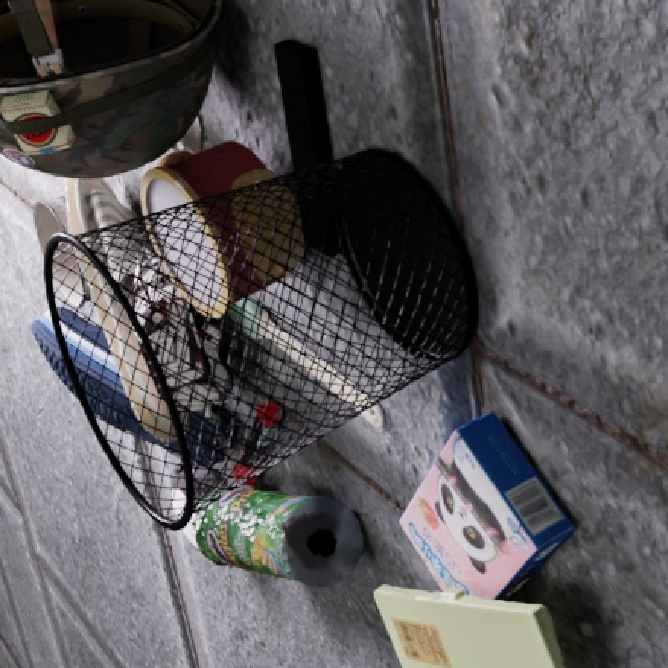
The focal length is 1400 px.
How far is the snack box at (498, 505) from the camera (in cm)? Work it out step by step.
Opposite edges: (450, 434), (543, 565)
Actual size ~ 10.3 cm
Apparent size = sqrt((543 - 450)**2 + (565 - 434)**2) = 161 px
Distance from the camera = focal length * actual size / apparent size = 1400 * 10.3 / 161 = 89.6 cm
